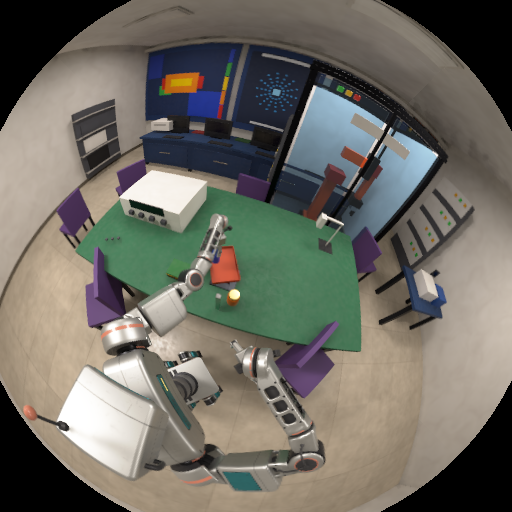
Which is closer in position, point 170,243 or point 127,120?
point 170,243

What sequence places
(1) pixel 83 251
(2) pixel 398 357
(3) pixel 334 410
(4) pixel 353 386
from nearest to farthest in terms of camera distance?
(1) pixel 83 251 → (3) pixel 334 410 → (4) pixel 353 386 → (2) pixel 398 357

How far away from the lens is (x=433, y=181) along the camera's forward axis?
2.486m

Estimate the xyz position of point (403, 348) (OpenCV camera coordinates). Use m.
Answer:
(2.669, 1.674, 1.954)

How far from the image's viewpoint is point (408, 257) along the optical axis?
2.884m

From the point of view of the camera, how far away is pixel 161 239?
1271mm

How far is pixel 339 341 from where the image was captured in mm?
1107

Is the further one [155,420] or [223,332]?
[223,332]

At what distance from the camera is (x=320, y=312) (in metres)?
1.224

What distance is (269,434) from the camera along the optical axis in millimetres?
1097

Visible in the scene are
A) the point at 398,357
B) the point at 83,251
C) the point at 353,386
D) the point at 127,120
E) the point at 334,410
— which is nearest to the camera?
the point at 83,251

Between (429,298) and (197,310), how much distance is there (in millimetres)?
3139

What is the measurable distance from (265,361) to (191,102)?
5.184 metres

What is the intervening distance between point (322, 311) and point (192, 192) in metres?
1.468

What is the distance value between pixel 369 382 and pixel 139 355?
2.739 metres

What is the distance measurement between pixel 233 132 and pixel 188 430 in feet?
16.632

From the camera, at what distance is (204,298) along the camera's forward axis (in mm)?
1095

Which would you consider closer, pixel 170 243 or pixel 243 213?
pixel 170 243

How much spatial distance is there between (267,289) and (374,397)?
7.929 feet

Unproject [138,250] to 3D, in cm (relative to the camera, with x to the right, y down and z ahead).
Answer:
(-94.8, -4.4, 115.9)

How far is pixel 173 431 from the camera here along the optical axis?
0.812 feet

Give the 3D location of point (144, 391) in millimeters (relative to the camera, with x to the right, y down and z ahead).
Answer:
(-308, 375, 296)

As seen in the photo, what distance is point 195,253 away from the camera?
4.187 ft
